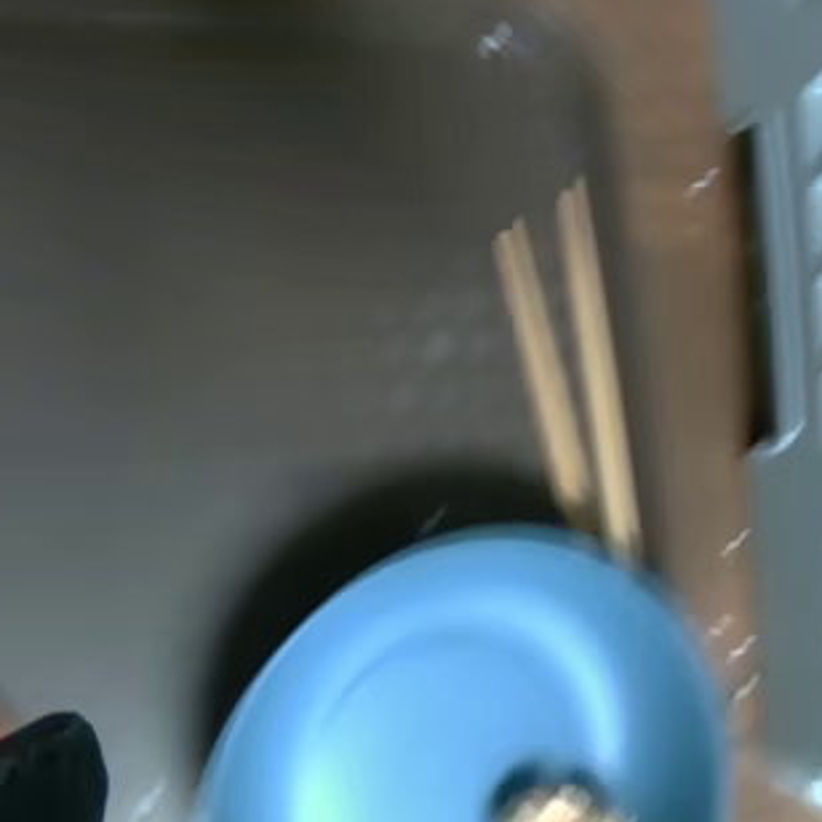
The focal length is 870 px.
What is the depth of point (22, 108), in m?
0.291
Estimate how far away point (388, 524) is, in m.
0.340
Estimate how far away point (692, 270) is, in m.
0.404
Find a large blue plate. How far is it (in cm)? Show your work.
Location: (497, 665)
Opposite edges: (225, 731), (721, 731)
Size in the image = 721 - 225 = 496 px
Actual size ≈ 19.1 cm
Distance = focal length · actual size / size in the image = 870 · 19.1 / 496 = 33.5 cm
